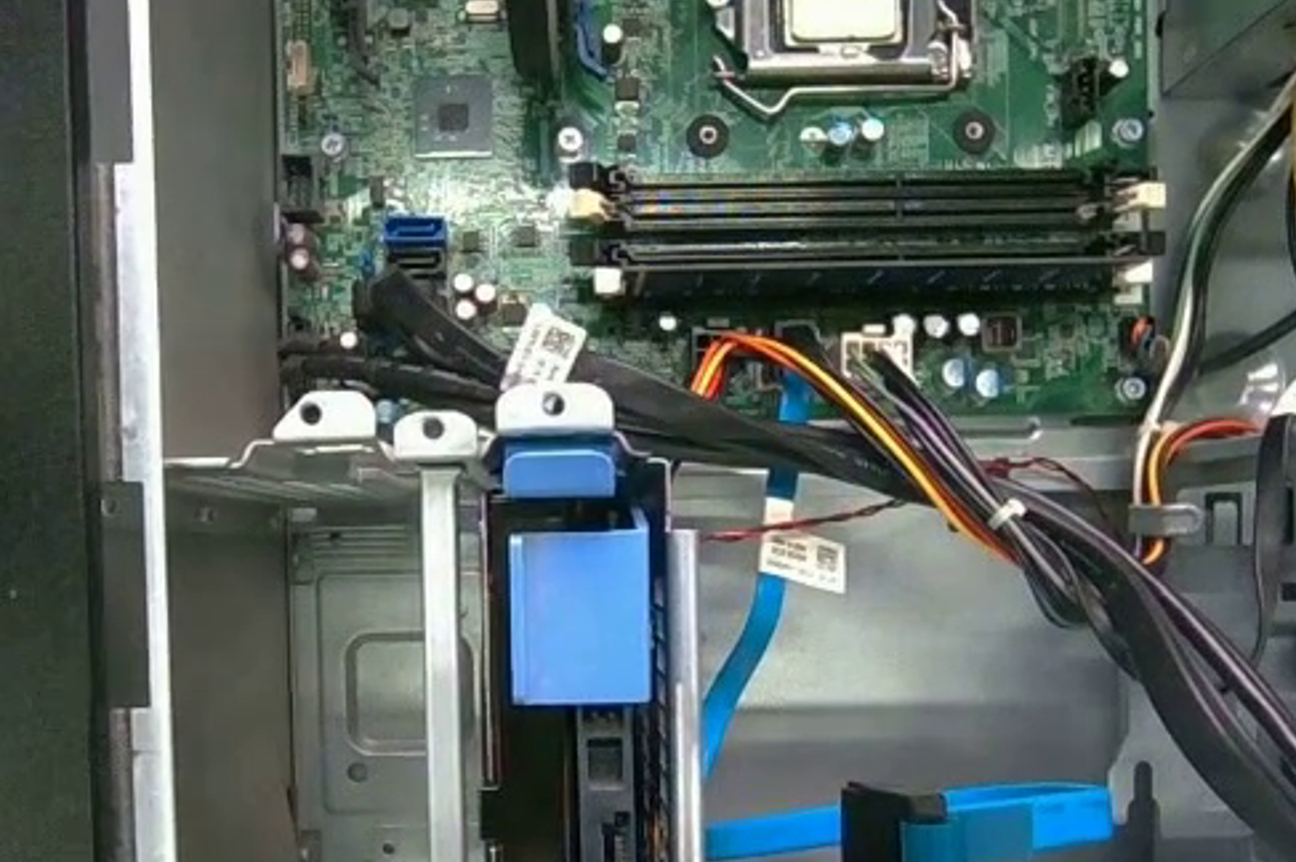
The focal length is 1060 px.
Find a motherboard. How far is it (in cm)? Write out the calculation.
Position in the image: (677, 137)
Edge pixels: (283, 172), (1148, 172)
Size in pixels = 1148 − 283 = 865 px
True size ≈ 24.0 cm
Depth = focal length × true size ÷ size in pixels = 1060 × 24.0 ÷ 865 = 29.4 cm
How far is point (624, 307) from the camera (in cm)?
29.8
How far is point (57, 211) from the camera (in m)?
0.142
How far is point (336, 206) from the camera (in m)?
0.299
